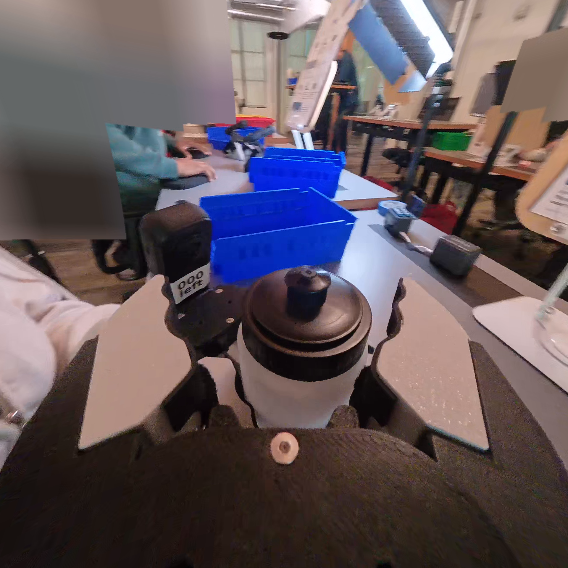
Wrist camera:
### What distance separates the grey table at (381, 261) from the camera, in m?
0.541 metres

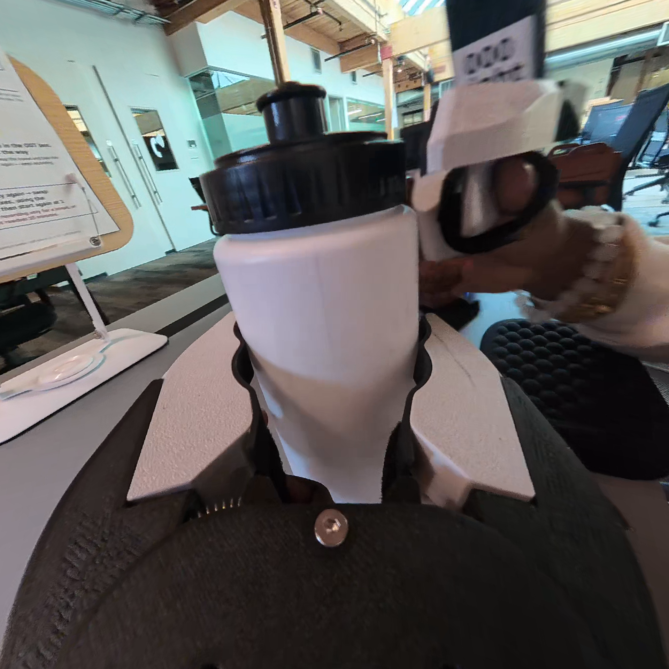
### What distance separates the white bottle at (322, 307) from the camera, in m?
0.079 metres

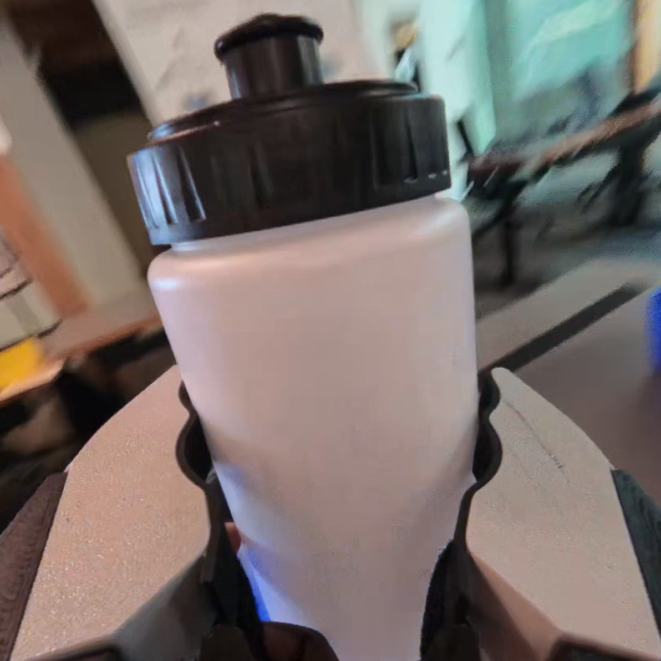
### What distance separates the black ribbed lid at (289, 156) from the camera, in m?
0.074 metres

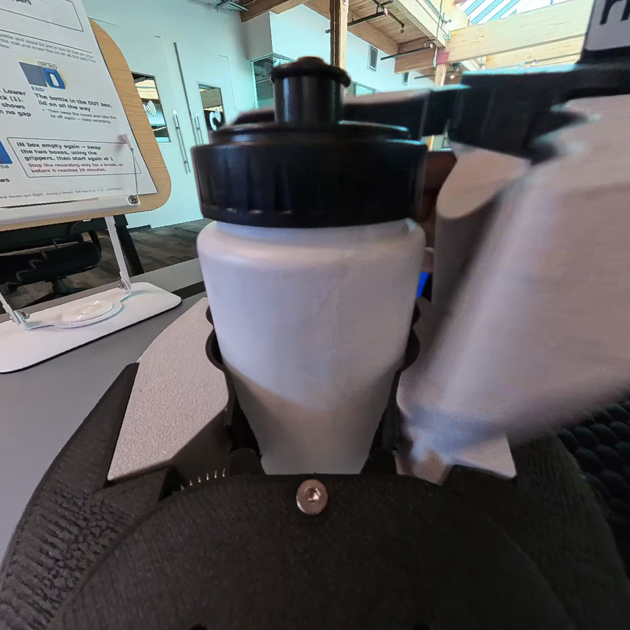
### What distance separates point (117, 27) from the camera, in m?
3.275 metres

